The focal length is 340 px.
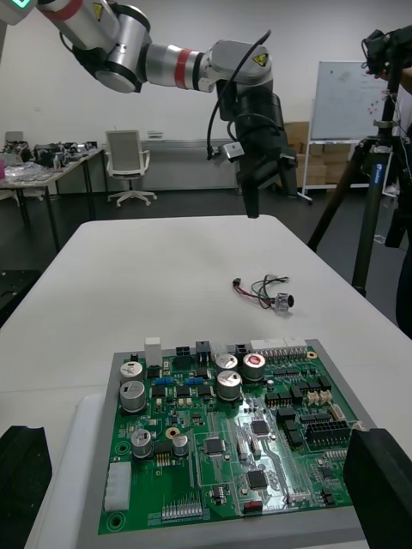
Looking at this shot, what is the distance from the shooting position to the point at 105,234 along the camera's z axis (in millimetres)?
1119

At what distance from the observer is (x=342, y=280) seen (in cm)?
78.0

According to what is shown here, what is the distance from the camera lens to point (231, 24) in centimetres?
441.4

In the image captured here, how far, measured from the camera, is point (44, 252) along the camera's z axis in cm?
289.4

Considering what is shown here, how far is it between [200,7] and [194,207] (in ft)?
8.494

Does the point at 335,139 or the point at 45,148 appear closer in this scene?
the point at 45,148

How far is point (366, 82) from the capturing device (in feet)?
13.444

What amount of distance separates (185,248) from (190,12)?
4.719 m

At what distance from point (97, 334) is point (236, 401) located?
15.59 inches

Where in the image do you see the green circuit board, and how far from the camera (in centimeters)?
(172, 413), 24.3 centimeters

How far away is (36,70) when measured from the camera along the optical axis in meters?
4.353

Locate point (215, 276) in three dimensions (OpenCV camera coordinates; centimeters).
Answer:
(3.3, 0.3, 80.2)

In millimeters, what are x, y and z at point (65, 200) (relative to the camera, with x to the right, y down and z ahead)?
(-1907, -1059, 4731)

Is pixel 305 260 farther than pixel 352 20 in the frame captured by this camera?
No

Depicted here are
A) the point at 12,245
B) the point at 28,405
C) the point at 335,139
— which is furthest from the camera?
the point at 335,139

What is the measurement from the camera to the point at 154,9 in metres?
4.270

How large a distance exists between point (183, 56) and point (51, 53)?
4.841 meters

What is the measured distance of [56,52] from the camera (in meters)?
4.311
